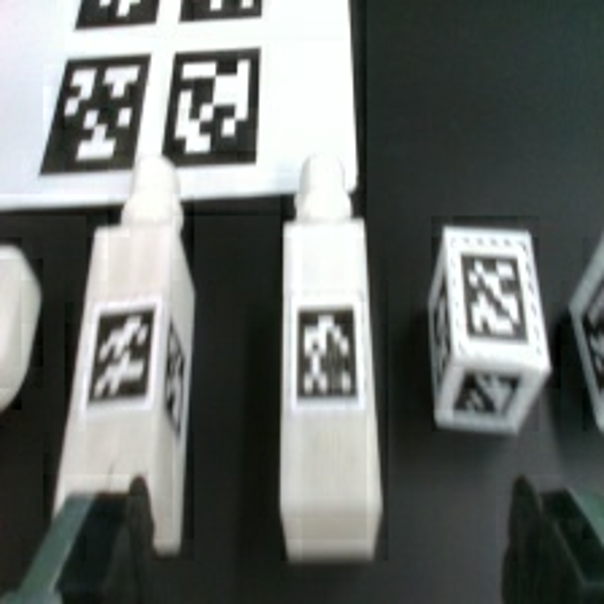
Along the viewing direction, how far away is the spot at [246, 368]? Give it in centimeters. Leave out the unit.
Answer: 17.5
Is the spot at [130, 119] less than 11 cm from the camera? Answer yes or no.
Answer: No.
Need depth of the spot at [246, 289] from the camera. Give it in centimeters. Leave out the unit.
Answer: 18.7
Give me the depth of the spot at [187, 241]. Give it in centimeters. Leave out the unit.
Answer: 19.6
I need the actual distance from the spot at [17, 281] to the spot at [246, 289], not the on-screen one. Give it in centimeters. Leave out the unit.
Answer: 8.9
